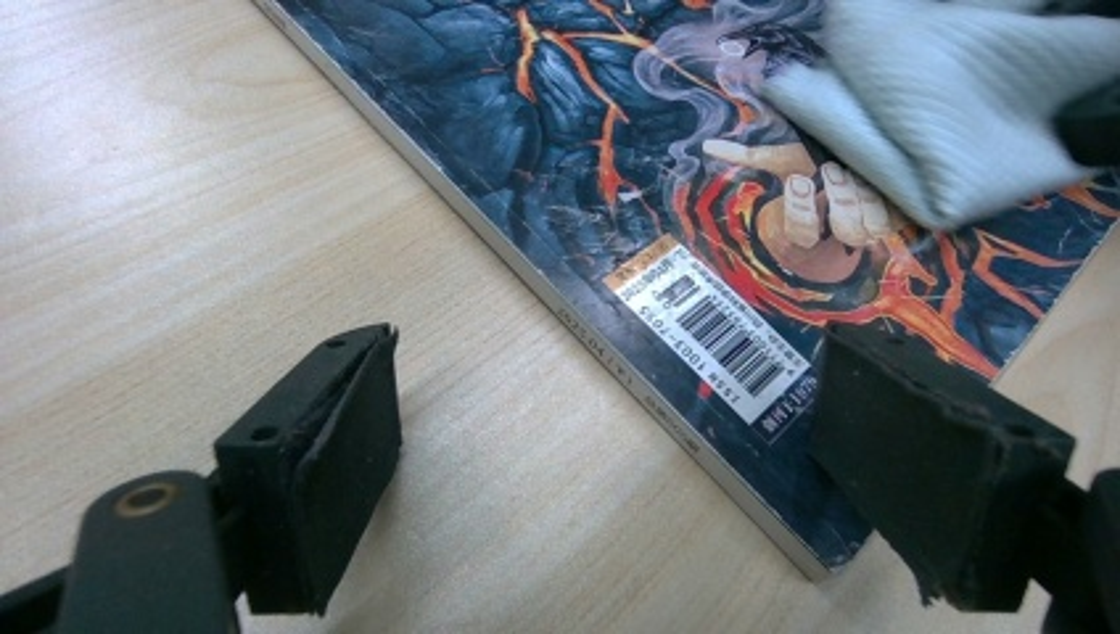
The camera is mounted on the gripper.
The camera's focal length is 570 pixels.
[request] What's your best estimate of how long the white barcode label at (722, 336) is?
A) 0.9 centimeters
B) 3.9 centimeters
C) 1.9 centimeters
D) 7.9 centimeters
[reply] B) 3.9 centimeters
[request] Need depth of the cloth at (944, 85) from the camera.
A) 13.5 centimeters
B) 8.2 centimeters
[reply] A) 13.5 centimeters
